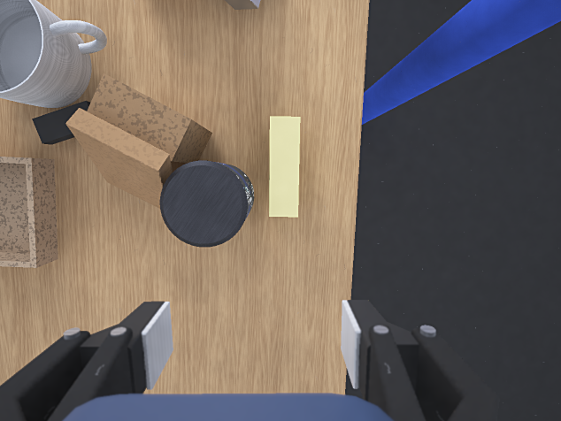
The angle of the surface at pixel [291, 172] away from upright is 90 deg.
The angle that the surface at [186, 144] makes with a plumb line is 0 deg.
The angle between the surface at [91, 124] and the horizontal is 27 deg.
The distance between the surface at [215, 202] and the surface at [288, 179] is 3 in.
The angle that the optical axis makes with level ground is 83 deg.
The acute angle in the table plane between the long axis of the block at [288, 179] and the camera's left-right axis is 89 deg.
